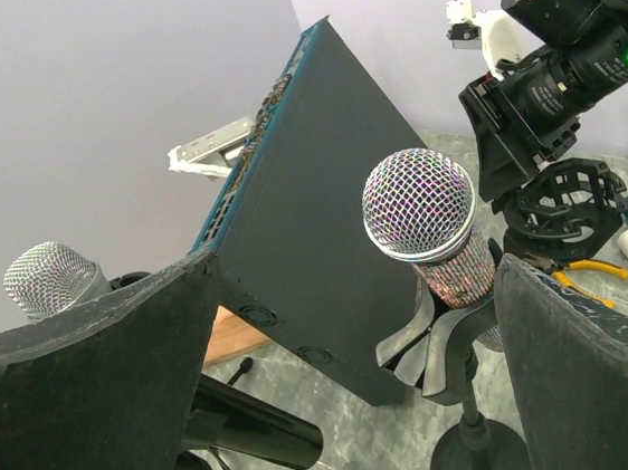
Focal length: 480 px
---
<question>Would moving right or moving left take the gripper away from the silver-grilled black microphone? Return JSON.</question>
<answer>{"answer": "right"}</answer>
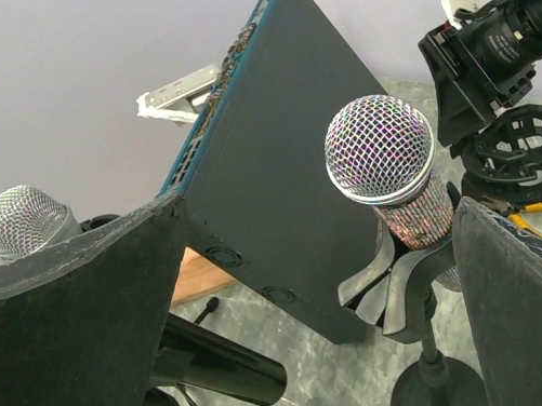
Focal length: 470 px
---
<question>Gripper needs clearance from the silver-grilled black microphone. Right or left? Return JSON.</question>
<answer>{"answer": "right"}</answer>
